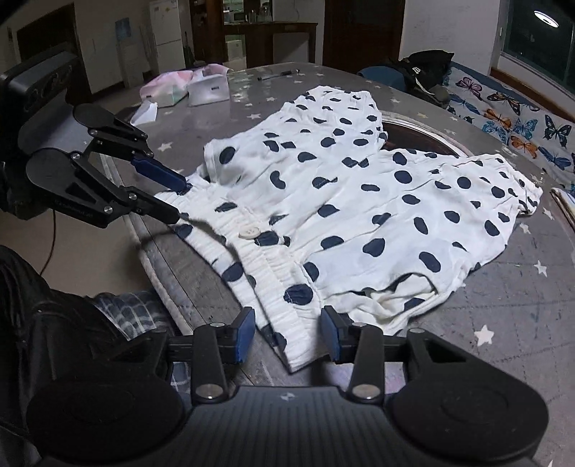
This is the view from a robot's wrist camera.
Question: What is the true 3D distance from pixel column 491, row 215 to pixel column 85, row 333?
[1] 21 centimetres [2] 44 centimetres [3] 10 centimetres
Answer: 2

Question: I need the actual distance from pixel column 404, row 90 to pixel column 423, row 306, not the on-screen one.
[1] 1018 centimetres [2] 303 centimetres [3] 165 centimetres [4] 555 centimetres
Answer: 3

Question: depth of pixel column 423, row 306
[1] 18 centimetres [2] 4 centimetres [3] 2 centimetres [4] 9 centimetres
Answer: 1

